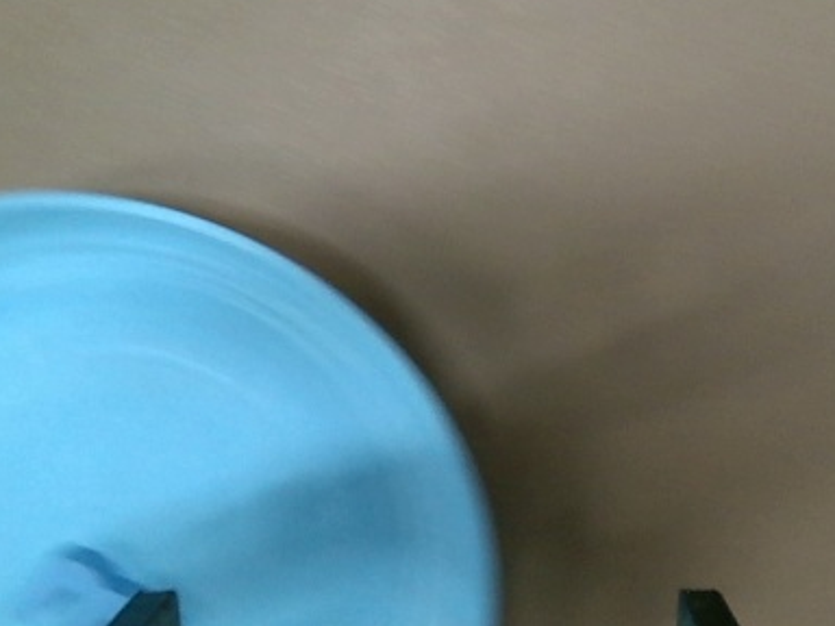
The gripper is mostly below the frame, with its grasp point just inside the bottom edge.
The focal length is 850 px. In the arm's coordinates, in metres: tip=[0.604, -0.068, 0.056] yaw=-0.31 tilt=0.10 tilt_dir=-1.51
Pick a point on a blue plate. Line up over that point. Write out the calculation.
Blue plate: at (109, 411)
Where the gripper would land: (436, 509)
Gap right in the picture ≈ -0.081 m
Gap up in the picture ≈ 0.024 m
Picture right, in the arm's axes = (cos(yaw), sin(yaw)) = (cos(-0.31), sin(-0.31)) = (0.952, -0.305)
Picture up, in the arm's axes = (-sin(yaw), cos(yaw)) = (0.305, 0.952)
Move = gap right · picture right + gap up · picture up = -0.081 · (0.952, -0.305) + 0.024 · (0.305, 0.952) = (-0.070, 0.048) m
Goal = tip + move = (0.604, -0.068) + (-0.070, 0.048) = (0.534, -0.020) m
Length of the move = √((-0.070)² + 0.048²) = 0.085 m
Lined up already (within 0.02 m)? 0.085 ≥ 0.02, so no
